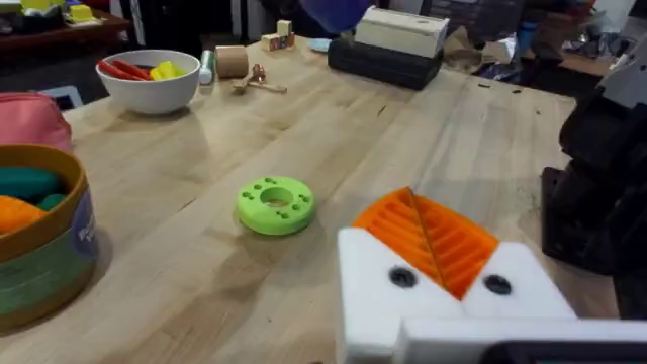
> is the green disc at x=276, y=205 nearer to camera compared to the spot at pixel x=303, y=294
nope
